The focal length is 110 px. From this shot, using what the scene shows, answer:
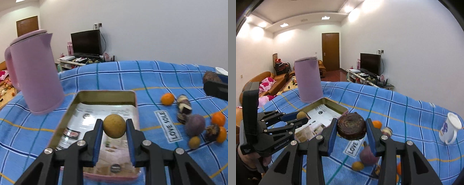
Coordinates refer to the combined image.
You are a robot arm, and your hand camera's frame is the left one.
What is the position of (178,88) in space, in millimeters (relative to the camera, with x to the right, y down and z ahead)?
(237, -17, 356)

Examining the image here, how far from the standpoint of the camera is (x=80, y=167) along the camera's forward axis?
0.057 m

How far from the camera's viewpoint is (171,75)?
15.33 inches

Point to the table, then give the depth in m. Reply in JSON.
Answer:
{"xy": [135, 74], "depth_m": 0.388}

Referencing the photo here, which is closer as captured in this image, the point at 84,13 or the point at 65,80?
the point at 65,80

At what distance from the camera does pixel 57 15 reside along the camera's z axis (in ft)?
6.730

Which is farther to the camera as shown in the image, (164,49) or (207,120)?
(164,49)

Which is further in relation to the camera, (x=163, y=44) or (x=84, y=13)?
(x=84, y=13)

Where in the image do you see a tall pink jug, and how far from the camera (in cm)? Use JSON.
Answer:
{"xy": [33, 78], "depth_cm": 22.1}

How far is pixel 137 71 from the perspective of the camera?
393 millimetres

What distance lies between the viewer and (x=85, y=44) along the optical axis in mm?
1790

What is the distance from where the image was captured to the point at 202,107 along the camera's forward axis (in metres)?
0.259

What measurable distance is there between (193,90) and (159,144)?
11.21 inches

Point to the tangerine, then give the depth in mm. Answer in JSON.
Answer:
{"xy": [167, 98], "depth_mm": 277}

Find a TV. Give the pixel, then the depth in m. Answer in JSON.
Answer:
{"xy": [86, 42], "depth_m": 1.765}

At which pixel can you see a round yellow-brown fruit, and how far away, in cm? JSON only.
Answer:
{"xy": [114, 127], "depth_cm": 10.6}

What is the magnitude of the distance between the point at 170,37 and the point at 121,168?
142.0cm

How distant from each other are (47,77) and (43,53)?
0.216 feet

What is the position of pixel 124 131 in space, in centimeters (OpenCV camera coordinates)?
(1.1, 4.1, 11.0)

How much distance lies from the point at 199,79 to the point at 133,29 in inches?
49.20

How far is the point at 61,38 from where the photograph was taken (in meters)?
2.370

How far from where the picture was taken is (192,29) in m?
0.869

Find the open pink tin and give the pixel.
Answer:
(136,115)
